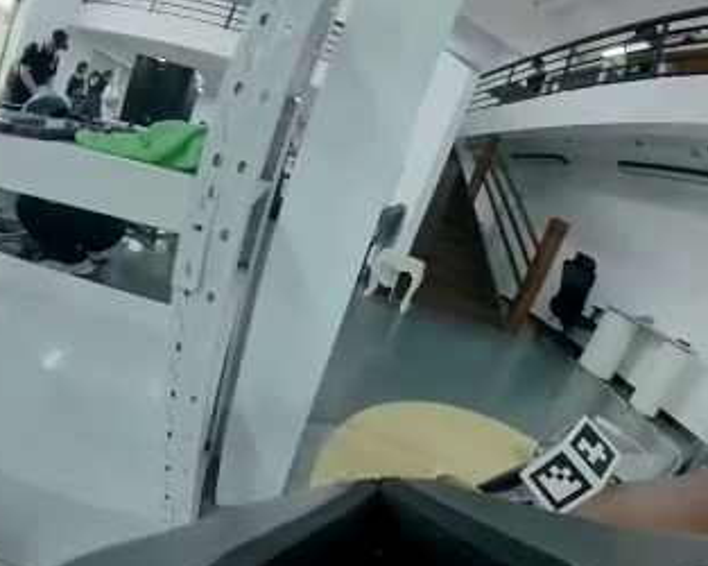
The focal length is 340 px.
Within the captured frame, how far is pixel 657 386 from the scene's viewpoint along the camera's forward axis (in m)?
2.356

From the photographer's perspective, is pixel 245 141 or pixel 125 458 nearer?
pixel 245 141

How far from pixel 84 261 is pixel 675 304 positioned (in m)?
4.850

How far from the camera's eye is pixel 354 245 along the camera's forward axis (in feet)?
2.604

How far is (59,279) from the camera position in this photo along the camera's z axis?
0.771 metres

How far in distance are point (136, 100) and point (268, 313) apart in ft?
6.784

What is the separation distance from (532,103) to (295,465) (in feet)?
15.899

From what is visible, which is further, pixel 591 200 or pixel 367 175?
pixel 591 200

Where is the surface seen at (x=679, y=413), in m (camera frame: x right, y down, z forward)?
(3.143, 1.189, 2.351)

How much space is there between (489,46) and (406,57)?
7.217 meters

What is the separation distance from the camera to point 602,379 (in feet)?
9.785

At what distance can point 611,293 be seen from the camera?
136.88 inches

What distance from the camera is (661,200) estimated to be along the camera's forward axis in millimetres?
3049

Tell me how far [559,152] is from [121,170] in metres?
5.746

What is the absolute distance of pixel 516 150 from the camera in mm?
5199

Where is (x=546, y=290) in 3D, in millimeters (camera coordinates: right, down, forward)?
(2681, 75, 4373)

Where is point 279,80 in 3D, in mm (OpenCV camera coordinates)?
(-63, -171, 266)

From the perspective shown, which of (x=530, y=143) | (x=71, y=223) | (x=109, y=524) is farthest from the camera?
(x=530, y=143)

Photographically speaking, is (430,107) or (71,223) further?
(430,107)

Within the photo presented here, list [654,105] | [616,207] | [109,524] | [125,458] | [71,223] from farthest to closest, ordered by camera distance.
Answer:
[616,207] > [654,105] > [71,223] > [125,458] > [109,524]

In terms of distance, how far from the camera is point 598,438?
299mm

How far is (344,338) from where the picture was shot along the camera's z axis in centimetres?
194.4

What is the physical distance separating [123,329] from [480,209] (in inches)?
196.27
